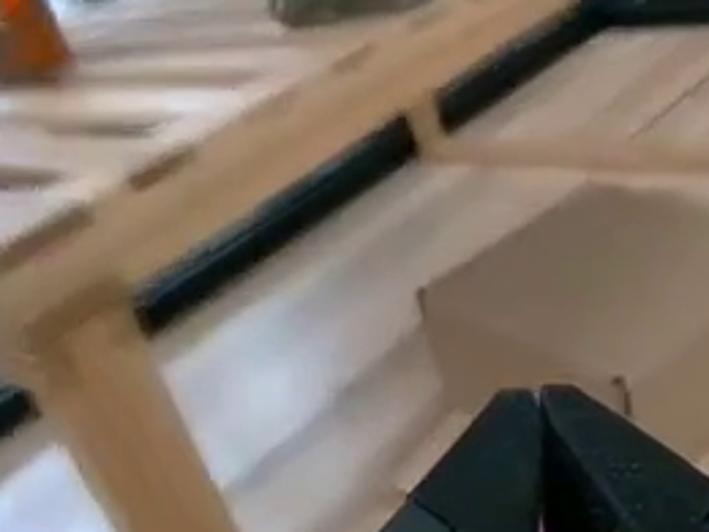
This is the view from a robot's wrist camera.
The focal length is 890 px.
Q: Next: depth of the spot at pixel (28, 293) minus depth of the spot at pixel (503, 530). Report lengths in m.
A: 0.090 m
Q: Next: depth of the spot at pixel (347, 315) minus depth of the spot at pixel (696, 424). Report lengths in m.
A: 0.180 m
Q: Next: depth of the spot at pixel (424, 132) minus depth of the spot at pixel (115, 410). Report lengths in m.
A: 0.460 m
